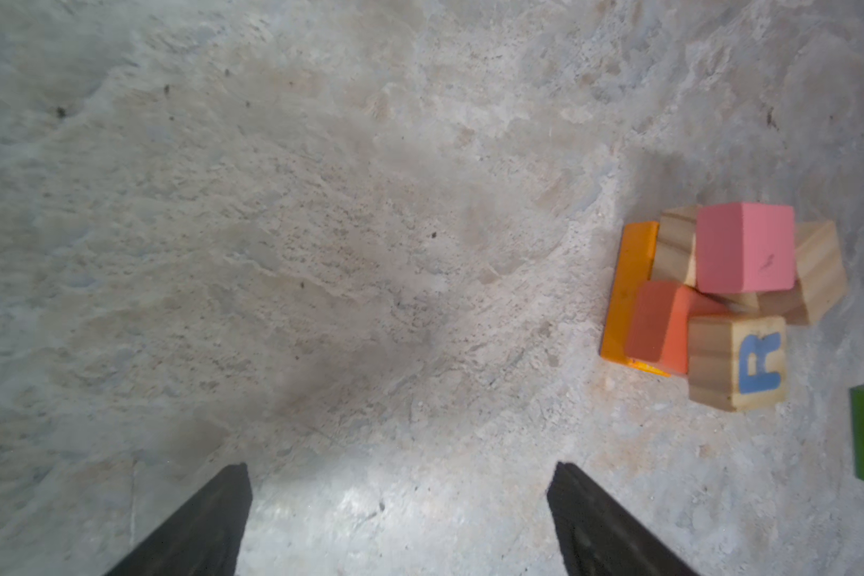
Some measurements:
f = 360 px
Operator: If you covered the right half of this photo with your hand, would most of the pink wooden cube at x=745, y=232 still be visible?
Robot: No.
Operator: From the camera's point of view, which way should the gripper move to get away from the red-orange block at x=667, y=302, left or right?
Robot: Left.
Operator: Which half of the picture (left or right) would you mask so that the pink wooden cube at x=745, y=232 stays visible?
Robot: Left.
